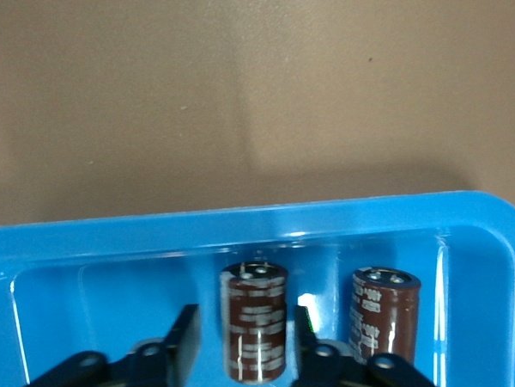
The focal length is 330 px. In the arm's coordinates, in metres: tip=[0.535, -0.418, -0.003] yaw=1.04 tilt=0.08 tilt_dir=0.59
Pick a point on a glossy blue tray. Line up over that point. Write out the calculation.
Glossy blue tray: pixel (469, 224)
Going straight down, the gripper lands at: (245, 336)
Error right in the image ~ 0.092 m
Error up in the image ~ 0.059 m
Image right, in the arm's axes = (cos(yaw), sin(yaw)) = (cos(1.04), sin(1.04)) = (0.506, 0.862)
Image up, in the arm's axes = (-sin(yaw), cos(yaw)) = (-0.862, 0.506)
Move = error right * image right + error up * image up = 0.092 * (0.506, 0.862) + 0.059 * (-0.862, 0.506) = (-0.004, 0.109) m
Goal = tip + move = (0.535, -0.418) + (-0.004, 0.109) = (0.531, -0.309) m
Length of the move = sqrt((-0.004)**2 + 0.109**2) = 0.109 m
Lined up to begin with (within 0.02 m)? 0.109 >= 0.02, so no
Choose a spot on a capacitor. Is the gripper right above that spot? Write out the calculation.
Capacitor: pixel (256, 332)
Going straight down, the gripper lands at: (245, 336)
Error right in the image ~ 0.004 m
Error up in the image ~ 0.014 m
Image right, in the arm's axes = (cos(yaw), sin(yaw)) = (cos(1.04), sin(1.04)) = (0.506, 0.862)
Image up, in the arm's axes = (-sin(yaw), cos(yaw)) = (-0.862, 0.506)
Move = error right * image right + error up * image up = 0.004 * (0.506, 0.862) + 0.014 * (-0.862, 0.506) = (-0.010, 0.011) m
Goal = tip + move = (0.535, -0.418) + (-0.010, 0.011) = (0.525, -0.407) m
Length of the move = sqrt((-0.010)**2 + 0.011**2) = 0.015 m
Lined up (within 0.02 m)? 0.015 < 0.02, so yes
